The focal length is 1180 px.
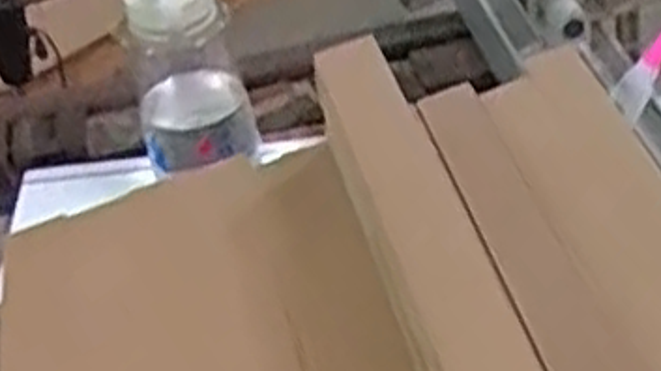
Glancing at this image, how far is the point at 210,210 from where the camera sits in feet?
2.363

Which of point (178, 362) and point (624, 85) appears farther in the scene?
point (624, 85)

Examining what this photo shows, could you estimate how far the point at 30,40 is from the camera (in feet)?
4.425

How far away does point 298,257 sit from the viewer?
0.641 m

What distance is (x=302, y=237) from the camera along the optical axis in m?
0.649

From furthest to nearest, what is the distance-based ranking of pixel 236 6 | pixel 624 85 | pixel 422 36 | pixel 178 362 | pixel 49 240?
pixel 236 6 > pixel 422 36 > pixel 624 85 > pixel 49 240 > pixel 178 362

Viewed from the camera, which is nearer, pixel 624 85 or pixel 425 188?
pixel 425 188

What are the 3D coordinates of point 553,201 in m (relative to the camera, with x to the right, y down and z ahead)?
(0.133, 0.009, 0.698)

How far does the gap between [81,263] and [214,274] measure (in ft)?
0.348

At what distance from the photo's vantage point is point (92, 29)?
1.488m

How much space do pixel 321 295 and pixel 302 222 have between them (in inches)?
2.03

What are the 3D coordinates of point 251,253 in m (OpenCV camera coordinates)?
(-0.042, 0.037, 0.642)

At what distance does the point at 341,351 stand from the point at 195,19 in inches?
12.92

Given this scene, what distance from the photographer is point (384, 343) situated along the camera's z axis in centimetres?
62.8

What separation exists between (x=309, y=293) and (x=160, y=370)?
3.52 inches

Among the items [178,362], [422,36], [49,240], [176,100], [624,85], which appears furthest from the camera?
[422,36]

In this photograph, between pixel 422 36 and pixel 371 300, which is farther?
pixel 422 36

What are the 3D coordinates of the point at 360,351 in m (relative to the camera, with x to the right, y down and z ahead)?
(0.016, 0.088, 0.620)

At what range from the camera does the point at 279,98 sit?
1.107m

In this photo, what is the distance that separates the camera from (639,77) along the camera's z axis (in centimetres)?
85.2

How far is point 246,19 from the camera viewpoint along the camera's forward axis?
8.769 feet

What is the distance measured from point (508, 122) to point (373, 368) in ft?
0.691

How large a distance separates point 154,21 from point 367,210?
11.19 inches
